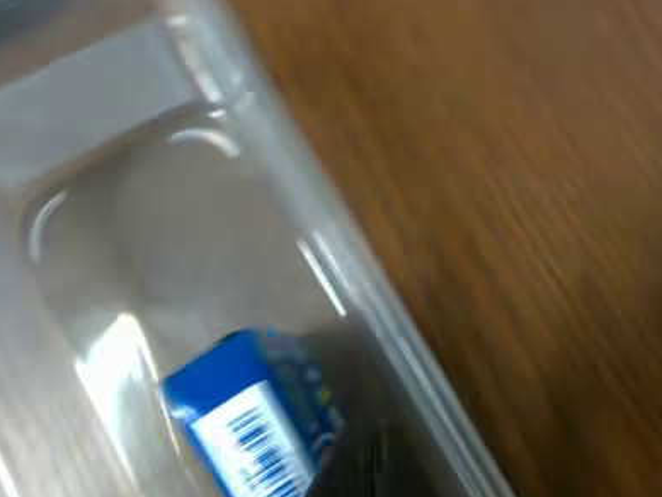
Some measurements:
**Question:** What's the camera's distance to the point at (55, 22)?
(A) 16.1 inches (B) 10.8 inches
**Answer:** B

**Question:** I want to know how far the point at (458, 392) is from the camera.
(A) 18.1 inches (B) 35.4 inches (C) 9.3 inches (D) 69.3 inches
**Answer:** C

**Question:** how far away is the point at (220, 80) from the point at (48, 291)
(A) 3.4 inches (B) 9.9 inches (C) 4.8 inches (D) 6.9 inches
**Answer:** C

